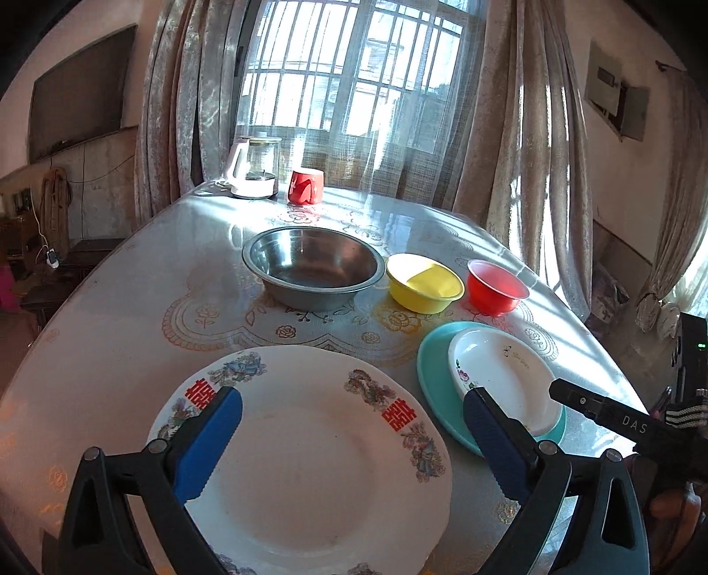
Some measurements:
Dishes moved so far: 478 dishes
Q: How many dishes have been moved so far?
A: So far, 478 dishes have been moved.
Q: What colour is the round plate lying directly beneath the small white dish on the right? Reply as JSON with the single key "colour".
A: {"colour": "turquoise"}
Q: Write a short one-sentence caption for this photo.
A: A gripper reaches over a table of plates and bowls beside a sunlit window.
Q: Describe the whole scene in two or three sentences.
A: A table with a shiny, patterned covering holds plates, bowls, a red mug and a clear jug in front of a bright, barred window with curtains. A dark screen hangs on the wall to the left. The two jaws of a gripper reach in from the bottom of the view, over a large decorated plate.
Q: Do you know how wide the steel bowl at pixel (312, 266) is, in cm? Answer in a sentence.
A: The width across the steel bowl at pixel (312, 266) works out to 15.7 centimeters.
